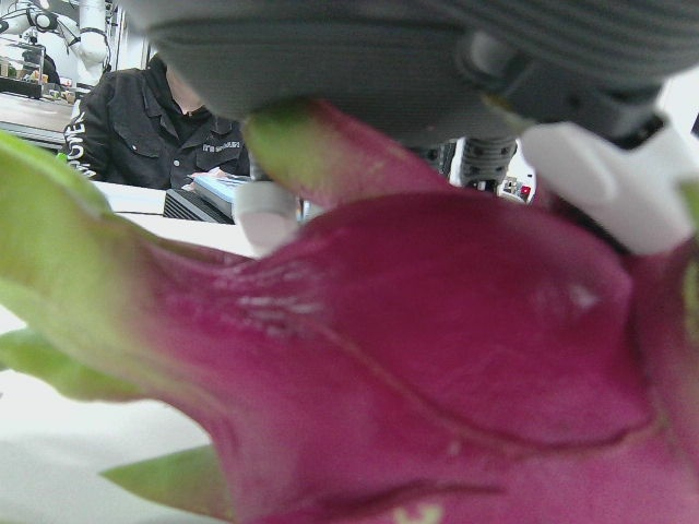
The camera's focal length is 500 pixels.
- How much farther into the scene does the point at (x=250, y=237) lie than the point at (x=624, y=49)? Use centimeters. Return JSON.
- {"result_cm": 7.0}
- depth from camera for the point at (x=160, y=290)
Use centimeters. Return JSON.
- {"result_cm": 8.2}
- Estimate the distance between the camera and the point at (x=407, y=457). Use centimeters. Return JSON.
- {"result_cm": 8.1}
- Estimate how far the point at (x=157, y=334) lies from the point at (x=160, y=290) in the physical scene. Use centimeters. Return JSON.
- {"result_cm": 0.7}
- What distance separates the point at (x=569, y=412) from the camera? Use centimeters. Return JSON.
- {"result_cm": 7.9}
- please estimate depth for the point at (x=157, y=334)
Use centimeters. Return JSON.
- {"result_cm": 8.1}
